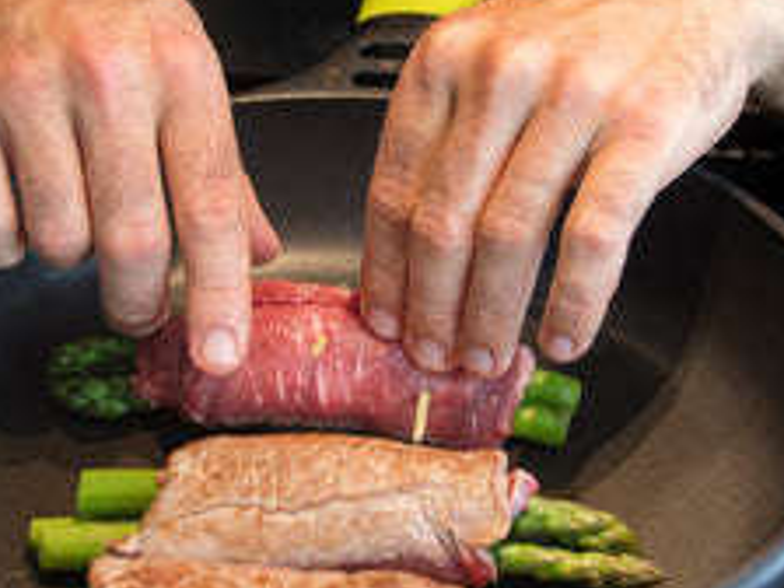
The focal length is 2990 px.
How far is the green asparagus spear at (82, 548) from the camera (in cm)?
82.1
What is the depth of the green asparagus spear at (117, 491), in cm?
83.8
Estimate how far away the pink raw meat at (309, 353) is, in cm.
86.1
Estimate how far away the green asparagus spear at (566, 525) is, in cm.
82.5
